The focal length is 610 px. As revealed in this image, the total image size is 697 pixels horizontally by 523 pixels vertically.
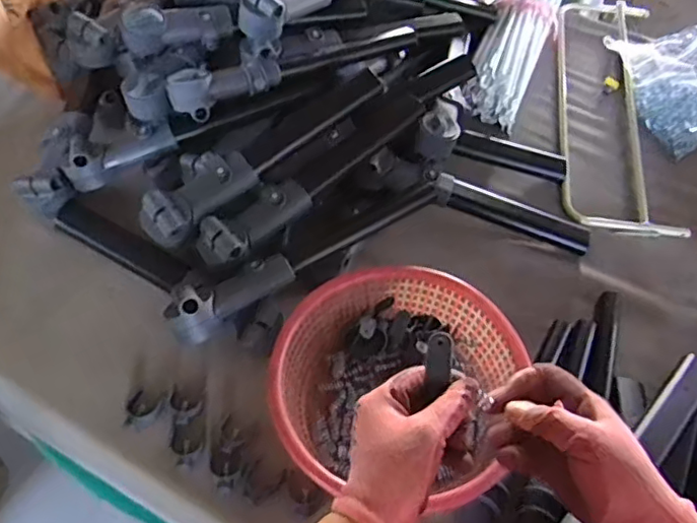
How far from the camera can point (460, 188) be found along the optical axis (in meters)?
0.940

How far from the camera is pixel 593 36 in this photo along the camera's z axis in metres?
1.267

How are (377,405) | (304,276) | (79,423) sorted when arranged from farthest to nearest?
(304,276)
(79,423)
(377,405)

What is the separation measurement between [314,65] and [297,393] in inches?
19.69

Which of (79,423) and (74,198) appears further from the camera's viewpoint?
(74,198)

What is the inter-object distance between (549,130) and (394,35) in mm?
341

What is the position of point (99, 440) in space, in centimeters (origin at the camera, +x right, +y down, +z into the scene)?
(-29.8, 21.4, 75.8)

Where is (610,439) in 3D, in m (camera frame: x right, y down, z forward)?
(0.179, 0.121, 0.408)

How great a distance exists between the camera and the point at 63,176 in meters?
0.906

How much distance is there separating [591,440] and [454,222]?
1.826 feet

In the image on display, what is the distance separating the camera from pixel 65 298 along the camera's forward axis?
84.9 centimetres

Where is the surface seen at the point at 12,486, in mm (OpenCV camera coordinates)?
(-724, 486, 1375)

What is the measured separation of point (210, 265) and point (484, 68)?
613 mm

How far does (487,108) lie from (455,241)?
1.028 feet

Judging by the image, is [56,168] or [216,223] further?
[56,168]

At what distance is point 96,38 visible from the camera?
933mm

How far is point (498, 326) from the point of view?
0.773 metres

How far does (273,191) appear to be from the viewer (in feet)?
2.790

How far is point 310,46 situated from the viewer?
97.6cm

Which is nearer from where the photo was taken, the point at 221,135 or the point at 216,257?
the point at 216,257

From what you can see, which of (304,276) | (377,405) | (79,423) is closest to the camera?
(377,405)

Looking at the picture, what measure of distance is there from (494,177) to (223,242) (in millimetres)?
471

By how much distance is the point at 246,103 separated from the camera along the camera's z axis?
94.4 centimetres
